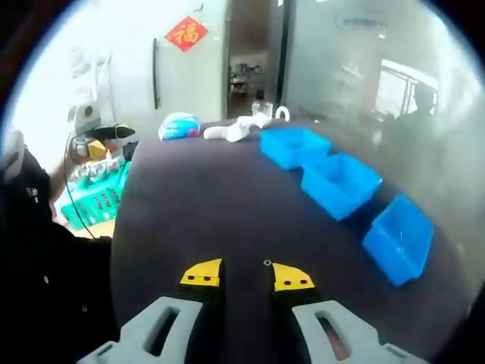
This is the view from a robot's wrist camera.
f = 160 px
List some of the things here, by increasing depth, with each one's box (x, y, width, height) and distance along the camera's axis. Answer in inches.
- blue plastic bin: [301, 153, 81, 68]; 12.9 in
- blue plastic bin: [261, 128, 71, 42]; 15.3 in
- white plastic object: [224, 122, 25, 21]; 17.8 in
- blue white plastic package: [158, 112, 42, 28]; 18.0 in
- white plastic object: [203, 127, 24, 13]; 18.1 in
- white plastic object: [252, 112, 19, 17]; 22.1 in
- white plastic object: [236, 116, 19, 11]; 22.5 in
- white plastic object: [274, 105, 16, 17]; 29.4 in

